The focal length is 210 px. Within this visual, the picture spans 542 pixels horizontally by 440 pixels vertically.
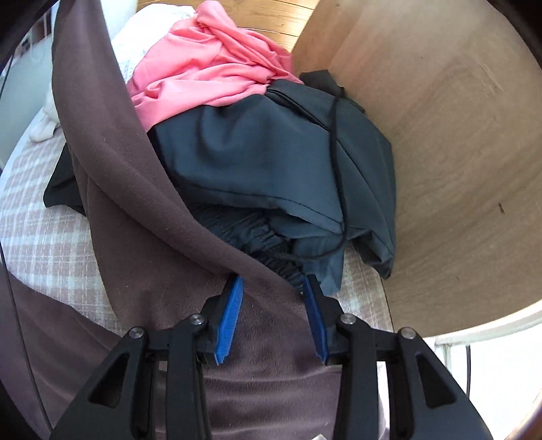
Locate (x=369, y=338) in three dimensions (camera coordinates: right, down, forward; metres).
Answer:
(0.036, 0.041, 0.062)

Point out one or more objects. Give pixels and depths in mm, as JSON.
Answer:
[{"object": "brown garment", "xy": [142, 210], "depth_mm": 107}]

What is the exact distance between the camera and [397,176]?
17.6 centimetres

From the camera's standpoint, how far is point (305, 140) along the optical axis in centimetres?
15.7

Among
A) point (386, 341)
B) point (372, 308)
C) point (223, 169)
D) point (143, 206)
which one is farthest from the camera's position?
point (372, 308)

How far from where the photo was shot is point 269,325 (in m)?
0.152

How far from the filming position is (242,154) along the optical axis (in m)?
0.148

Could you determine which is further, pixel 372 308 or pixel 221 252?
pixel 372 308

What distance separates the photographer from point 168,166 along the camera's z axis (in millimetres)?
149

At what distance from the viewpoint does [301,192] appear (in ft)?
0.474

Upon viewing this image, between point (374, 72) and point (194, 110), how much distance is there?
185 mm

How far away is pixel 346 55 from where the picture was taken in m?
0.166

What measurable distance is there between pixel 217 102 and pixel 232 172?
8.3cm

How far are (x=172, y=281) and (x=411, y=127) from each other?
0.242 meters

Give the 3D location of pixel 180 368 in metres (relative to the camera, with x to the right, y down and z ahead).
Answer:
(-0.029, 0.045, 0.050)

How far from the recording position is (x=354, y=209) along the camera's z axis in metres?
0.167

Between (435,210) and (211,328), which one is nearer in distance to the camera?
(211,328)

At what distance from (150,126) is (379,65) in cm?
23.5
